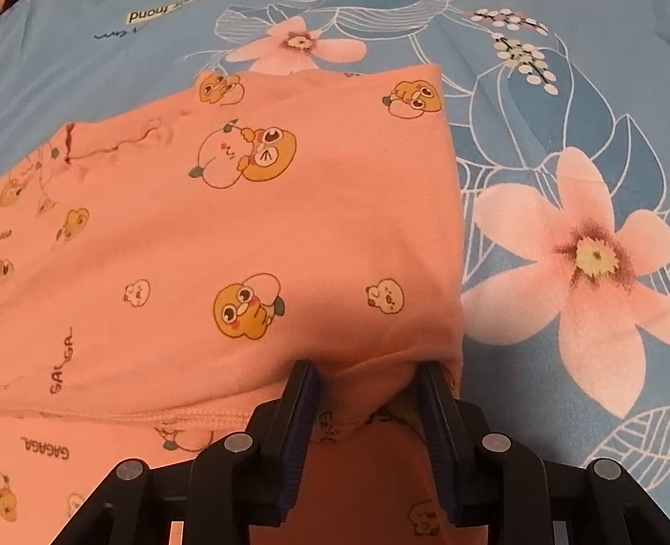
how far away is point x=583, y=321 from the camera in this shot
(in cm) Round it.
Approximately 11 cm.
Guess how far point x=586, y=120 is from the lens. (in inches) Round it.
It's roughly 6 in from the lens.
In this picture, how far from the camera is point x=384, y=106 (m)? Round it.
Somewhere near 0.15 m.
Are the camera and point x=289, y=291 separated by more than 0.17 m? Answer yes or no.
no
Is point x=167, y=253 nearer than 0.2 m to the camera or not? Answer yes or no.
yes
